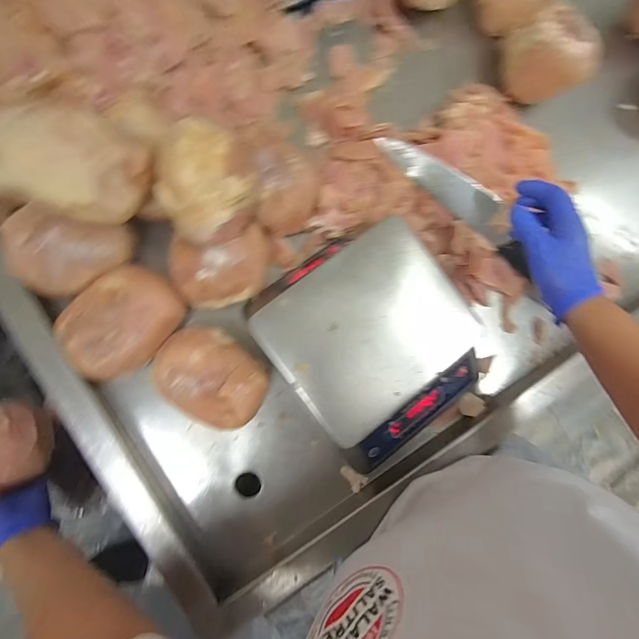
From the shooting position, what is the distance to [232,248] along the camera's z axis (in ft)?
1.453

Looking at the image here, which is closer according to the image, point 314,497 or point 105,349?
point 105,349

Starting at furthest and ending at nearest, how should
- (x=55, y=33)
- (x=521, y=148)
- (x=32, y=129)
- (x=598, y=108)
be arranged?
(x=598, y=108) > (x=521, y=148) > (x=55, y=33) > (x=32, y=129)

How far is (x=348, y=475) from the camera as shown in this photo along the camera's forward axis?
49.7 cm

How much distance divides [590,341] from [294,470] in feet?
1.275

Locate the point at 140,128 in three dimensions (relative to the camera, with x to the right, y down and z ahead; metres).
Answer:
(-0.234, -0.249, 0.455)

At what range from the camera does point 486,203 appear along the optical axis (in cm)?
52.5

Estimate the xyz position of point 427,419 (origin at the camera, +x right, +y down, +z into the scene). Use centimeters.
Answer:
(14.7, 13.6, 48.5)

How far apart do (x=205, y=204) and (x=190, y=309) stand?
15.2cm

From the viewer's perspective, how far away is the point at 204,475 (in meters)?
0.737

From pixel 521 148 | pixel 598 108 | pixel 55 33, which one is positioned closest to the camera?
pixel 55 33

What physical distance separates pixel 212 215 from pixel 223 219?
13 millimetres

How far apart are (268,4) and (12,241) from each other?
0.488 metres

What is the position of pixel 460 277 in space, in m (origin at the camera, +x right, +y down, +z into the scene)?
(0.209, -0.063, 0.530)

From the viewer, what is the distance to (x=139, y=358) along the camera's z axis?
0.429 m

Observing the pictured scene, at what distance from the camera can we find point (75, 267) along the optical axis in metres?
0.420

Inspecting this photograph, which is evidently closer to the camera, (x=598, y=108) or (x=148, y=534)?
(x=148, y=534)

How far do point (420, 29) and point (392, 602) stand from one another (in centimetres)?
75.6

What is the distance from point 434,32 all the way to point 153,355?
0.666 metres

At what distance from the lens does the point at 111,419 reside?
43.9 centimetres

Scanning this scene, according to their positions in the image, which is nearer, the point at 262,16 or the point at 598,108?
the point at 262,16

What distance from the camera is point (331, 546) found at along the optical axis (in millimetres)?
453

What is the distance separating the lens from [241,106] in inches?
20.03
